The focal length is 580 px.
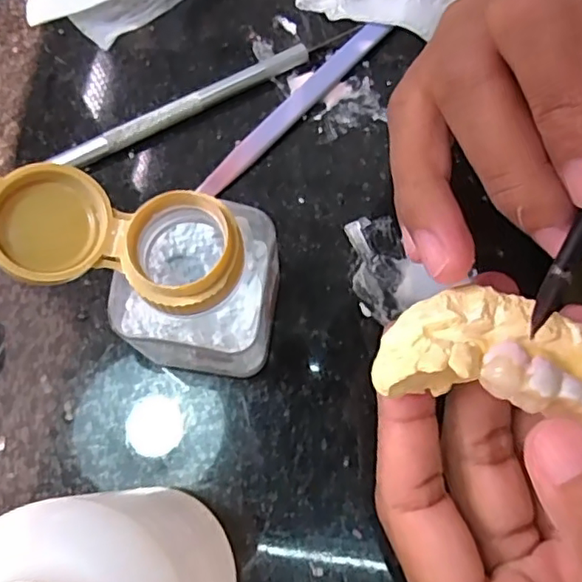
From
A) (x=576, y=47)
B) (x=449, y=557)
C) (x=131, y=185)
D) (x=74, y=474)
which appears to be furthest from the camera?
(x=131, y=185)

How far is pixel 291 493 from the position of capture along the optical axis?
0.189 metres

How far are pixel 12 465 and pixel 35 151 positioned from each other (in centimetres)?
11.3

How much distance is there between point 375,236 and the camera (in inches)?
8.29

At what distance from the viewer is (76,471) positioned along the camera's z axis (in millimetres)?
190

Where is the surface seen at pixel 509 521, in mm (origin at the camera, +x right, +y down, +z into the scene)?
(55, 56, 165)

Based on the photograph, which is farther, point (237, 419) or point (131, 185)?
point (131, 185)

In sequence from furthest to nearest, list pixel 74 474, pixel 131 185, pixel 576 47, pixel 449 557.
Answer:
pixel 131 185 → pixel 74 474 → pixel 449 557 → pixel 576 47

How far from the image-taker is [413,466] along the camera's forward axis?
0.159 metres

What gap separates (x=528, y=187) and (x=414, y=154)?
29 mm

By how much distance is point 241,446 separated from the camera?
193 mm

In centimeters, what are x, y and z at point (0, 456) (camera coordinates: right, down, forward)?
(-9.1, 4.9, 19.2)

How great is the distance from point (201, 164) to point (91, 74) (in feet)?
0.214

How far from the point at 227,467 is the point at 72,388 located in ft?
0.187

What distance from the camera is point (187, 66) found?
0.758 ft

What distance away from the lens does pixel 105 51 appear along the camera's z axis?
0.234 m

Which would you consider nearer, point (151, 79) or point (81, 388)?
point (81, 388)

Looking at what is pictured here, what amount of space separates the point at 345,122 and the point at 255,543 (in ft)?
0.479

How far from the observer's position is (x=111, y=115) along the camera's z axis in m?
0.225

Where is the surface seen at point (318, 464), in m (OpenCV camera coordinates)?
(0.008, 0.050, 0.191)

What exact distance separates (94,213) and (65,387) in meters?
0.076

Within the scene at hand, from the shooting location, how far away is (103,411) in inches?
7.70

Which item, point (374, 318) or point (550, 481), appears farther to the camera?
point (374, 318)
